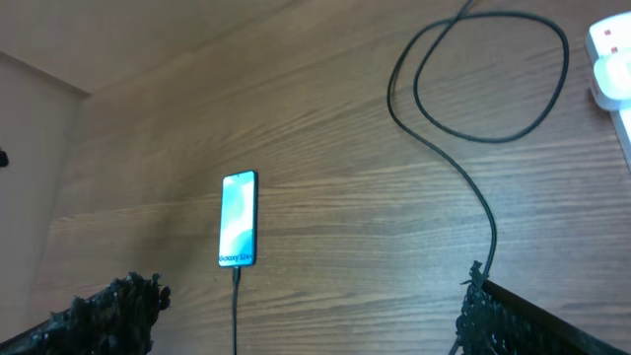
The distance between the camera and the point at (x=387, y=178) comes out to 17.2 in.
The point at (x=64, y=20) has a depth from the camera of 27.5 in.
Of the two, the point at (x=554, y=53) and the point at (x=19, y=133), the farther is the point at (x=19, y=133).
In this photo, of the point at (x=343, y=208) and the point at (x=112, y=94), the one closer to the camera is the point at (x=343, y=208).
The straight-line distance between the point at (x=343, y=208) and the point at (x=64, y=20) is 29.4 in.
The Euclidean distance from the point at (x=387, y=178) to the point at (x=19, y=133) measures 39.8 in.
